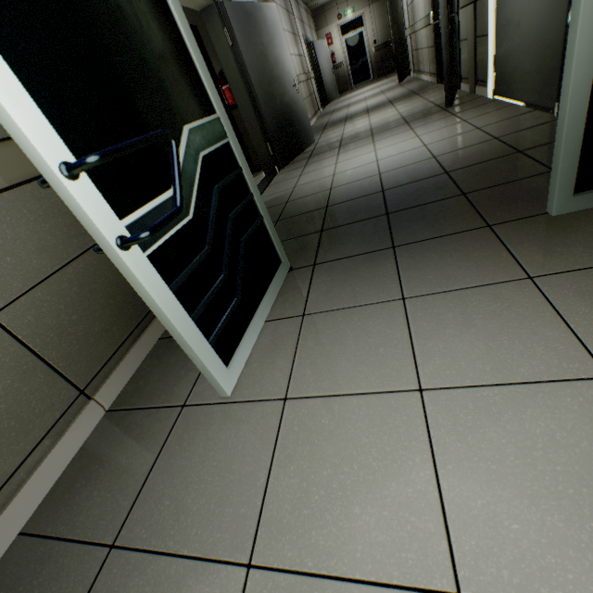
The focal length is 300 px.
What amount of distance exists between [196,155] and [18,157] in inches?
31.1

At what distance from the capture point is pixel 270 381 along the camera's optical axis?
1272mm

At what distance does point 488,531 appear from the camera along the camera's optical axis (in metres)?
0.68

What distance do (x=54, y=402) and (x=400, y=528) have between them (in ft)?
4.75

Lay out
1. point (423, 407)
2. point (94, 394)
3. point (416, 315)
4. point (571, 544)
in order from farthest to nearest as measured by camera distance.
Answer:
point (94, 394)
point (416, 315)
point (423, 407)
point (571, 544)

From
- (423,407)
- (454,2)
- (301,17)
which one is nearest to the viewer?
(423,407)

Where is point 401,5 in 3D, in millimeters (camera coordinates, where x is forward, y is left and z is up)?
(8664, -3073, 8515)

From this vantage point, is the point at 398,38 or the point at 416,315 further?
the point at 398,38

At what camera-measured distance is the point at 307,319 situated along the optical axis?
152 cm

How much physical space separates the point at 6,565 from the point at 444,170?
327 cm

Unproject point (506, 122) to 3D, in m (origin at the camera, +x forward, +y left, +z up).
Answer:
(2.84, -2.01, 1.66)

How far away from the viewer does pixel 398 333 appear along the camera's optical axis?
4.05 feet

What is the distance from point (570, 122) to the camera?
1.25 metres

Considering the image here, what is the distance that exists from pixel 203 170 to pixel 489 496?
58.8 inches

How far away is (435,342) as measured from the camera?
1.14 meters

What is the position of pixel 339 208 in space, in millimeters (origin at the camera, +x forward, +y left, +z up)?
(2570, -373, 759)

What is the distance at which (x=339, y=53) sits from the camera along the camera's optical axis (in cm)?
1359

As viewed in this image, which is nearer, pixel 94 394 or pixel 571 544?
pixel 571 544

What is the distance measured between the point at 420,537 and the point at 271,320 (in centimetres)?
110

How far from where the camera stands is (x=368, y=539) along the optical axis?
74cm

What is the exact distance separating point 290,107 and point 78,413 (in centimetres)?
514

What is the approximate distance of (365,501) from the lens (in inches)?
31.7

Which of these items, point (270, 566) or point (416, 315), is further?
point (416, 315)
